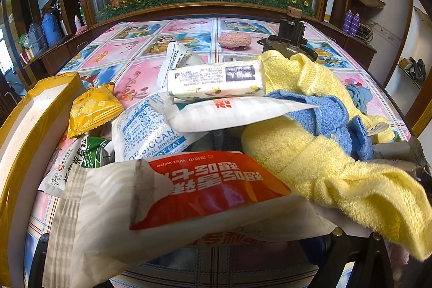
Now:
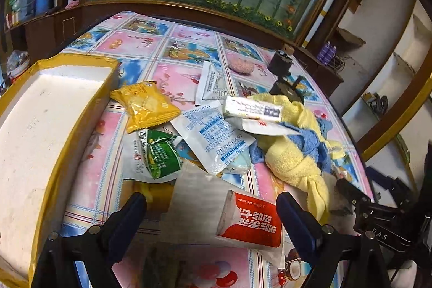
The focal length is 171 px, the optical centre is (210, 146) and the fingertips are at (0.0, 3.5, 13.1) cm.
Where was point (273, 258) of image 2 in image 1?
out of view
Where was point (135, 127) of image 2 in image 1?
[71, 137]
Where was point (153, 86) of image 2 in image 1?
[103, 88]
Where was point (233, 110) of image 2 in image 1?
[177, 89]
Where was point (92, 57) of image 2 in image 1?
[59, 76]
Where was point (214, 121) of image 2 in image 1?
[138, 112]
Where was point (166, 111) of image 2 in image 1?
[101, 110]
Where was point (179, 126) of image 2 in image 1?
[115, 127]
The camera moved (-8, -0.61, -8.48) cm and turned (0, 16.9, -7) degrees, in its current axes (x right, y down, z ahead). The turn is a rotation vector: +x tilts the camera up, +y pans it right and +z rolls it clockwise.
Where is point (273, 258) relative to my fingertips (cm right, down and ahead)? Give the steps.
Same point in image 1: out of view, so can't triangulate
Depth by eye ≈ 12.5 cm
Right of the camera ≈ 5.8 cm
Down from the camera ≈ 10.4 cm
Offset = (right, down, depth) - fingertips = (5.8, 10.4, 12.5) - (0.0, 3.5, 13.1) = (5.8, 6.9, -0.6) cm
Between the fingers? no
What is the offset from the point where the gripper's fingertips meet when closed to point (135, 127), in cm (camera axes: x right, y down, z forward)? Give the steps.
Same point in image 1: (71, 137)
Lens distortion: too large to triangulate
Depth by eye ≈ 16.2 cm
Right of the camera ≈ -7.7 cm
Down from the camera ≈ -1.9 cm
Offset = (right, down, depth) - fingertips = (-7.7, -1.9, 16.2) - (0.0, 3.5, 13.1) = (-7.7, -5.4, 3.1) cm
Between the fingers? no
